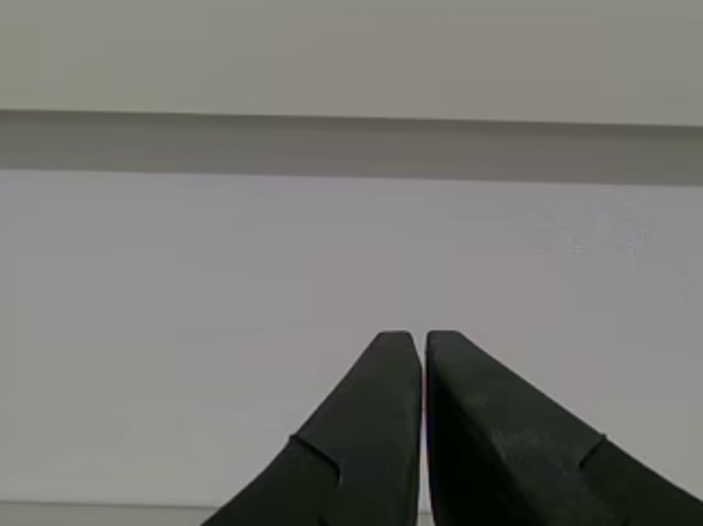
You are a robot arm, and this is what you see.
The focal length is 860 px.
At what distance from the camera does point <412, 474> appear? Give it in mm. Close to 70 millimeters.
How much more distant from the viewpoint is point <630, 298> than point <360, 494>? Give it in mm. It's 531 millimeters farther away.
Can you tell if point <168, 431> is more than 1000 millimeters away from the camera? no
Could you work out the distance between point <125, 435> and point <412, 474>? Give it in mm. Just about 585 millimeters.
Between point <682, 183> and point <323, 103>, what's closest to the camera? The closer one is point <323, 103>.
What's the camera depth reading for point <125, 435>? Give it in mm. Roughly 620 millimeters.
